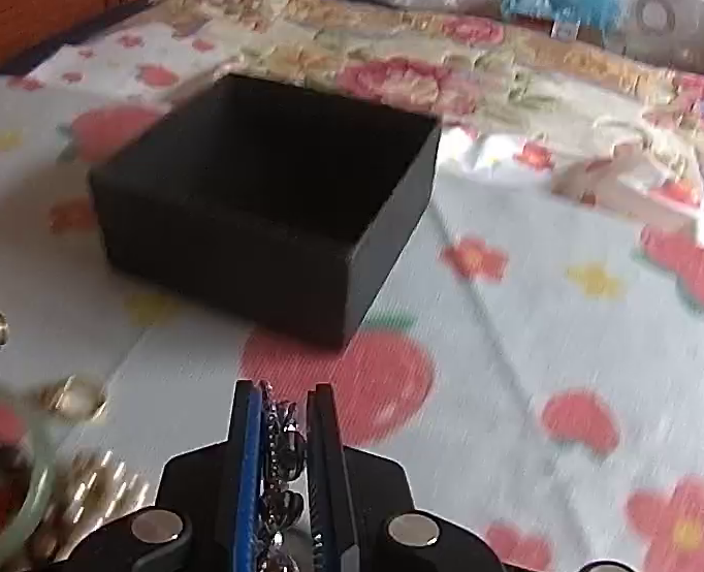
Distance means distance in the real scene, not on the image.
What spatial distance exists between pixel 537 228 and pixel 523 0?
1.760 m

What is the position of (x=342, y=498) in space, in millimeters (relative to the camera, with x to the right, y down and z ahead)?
(-1, 28, 81)

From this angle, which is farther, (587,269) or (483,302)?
(587,269)

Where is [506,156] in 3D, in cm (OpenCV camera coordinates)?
(24.0, -19.5, 94.6)

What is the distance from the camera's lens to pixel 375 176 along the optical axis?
0.337 meters

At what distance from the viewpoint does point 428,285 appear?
30.7 cm

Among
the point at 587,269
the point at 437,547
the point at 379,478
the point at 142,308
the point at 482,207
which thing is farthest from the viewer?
the point at 482,207

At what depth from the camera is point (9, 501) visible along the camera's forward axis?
199 mm

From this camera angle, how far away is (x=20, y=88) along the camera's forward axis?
45.2cm

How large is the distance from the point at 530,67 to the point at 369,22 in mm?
381

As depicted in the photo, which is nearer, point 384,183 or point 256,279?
point 256,279

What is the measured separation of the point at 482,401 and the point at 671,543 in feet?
0.325

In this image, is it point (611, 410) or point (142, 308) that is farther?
point (142, 308)

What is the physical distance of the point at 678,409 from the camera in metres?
0.255

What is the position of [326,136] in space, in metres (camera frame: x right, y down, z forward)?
(-0.013, -0.081, 0.339)

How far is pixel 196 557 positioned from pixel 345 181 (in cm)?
28.7

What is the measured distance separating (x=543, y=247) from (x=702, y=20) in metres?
1.893

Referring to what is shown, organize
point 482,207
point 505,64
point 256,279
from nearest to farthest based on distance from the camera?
point 256,279, point 482,207, point 505,64

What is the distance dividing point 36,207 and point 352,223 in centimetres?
18.2

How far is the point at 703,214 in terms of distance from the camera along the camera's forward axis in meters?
0.683

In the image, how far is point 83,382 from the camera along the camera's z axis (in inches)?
9.58

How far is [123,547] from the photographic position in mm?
68

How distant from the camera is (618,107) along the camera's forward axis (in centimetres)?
113.2
